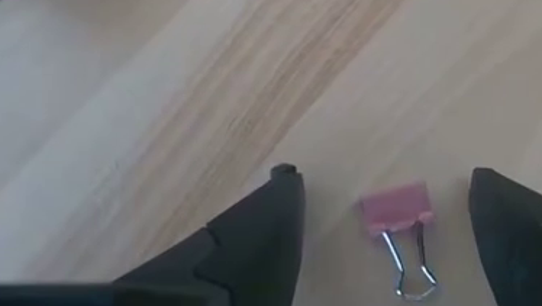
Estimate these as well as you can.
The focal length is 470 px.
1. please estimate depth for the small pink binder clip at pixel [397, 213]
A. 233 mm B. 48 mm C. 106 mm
C. 106 mm
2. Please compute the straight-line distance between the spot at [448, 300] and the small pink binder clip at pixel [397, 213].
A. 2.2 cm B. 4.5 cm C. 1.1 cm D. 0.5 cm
A. 2.2 cm
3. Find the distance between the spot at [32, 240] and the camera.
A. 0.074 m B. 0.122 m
B. 0.122 m
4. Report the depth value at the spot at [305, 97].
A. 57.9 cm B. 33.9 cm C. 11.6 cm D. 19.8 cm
C. 11.6 cm
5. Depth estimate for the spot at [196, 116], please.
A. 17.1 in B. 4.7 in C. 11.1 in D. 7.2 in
B. 4.7 in
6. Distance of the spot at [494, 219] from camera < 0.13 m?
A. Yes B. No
A. Yes
